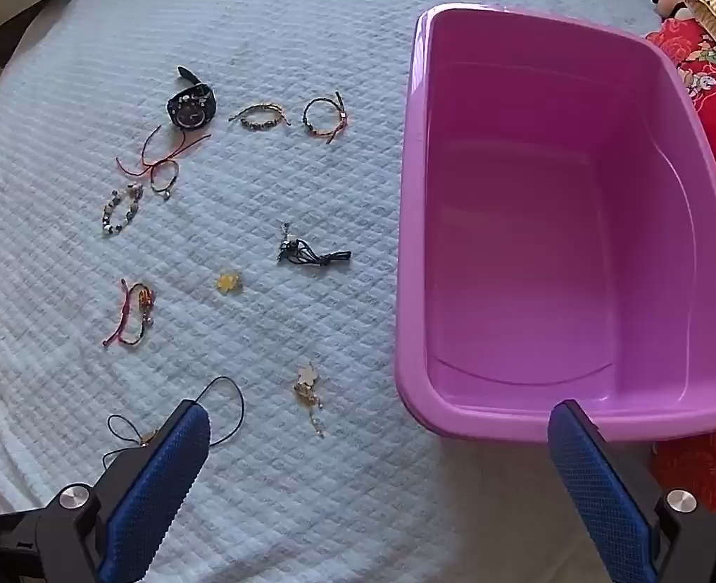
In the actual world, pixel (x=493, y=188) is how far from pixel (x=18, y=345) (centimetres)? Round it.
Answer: 67
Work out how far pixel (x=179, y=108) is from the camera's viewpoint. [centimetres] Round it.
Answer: 51
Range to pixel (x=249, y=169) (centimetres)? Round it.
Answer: 50
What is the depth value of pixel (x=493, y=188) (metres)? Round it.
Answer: 0.46
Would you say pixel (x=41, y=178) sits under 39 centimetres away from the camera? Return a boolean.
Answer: false
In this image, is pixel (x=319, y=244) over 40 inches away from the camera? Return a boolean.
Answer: false
